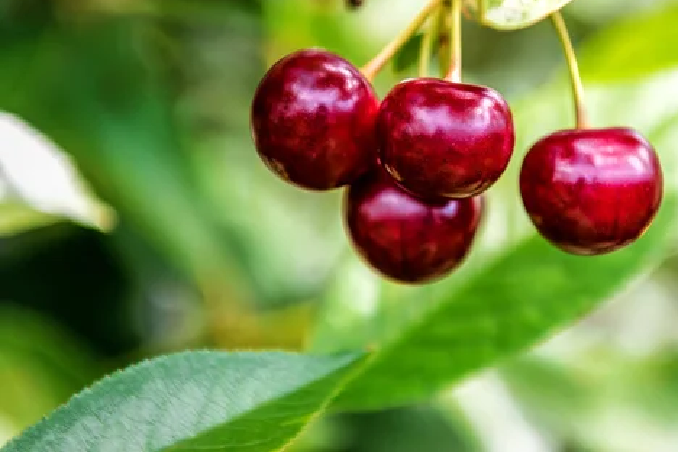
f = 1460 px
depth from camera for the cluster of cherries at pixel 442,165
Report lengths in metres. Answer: The camera is 0.201 m from the cluster of cherries at pixel 442,165.
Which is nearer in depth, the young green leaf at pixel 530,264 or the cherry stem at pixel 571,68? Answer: The cherry stem, I think.
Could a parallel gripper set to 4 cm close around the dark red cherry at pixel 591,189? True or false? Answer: true
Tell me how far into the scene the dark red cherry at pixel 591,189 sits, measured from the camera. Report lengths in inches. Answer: About 8.2 in.
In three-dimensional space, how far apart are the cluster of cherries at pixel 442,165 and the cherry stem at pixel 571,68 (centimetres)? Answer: That's roughly 3.5 cm.
